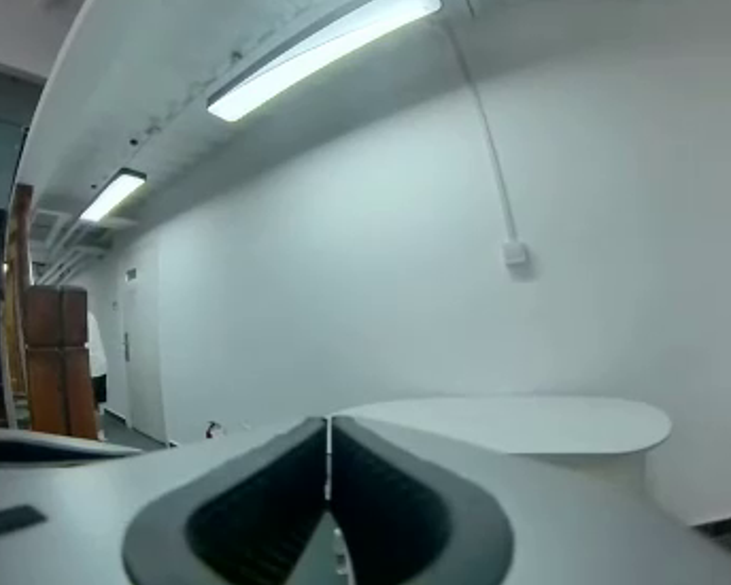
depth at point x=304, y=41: 101cm.
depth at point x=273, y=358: 194cm.
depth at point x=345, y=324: 168cm.
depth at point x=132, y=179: 186cm.
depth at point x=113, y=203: 217cm.
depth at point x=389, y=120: 155cm.
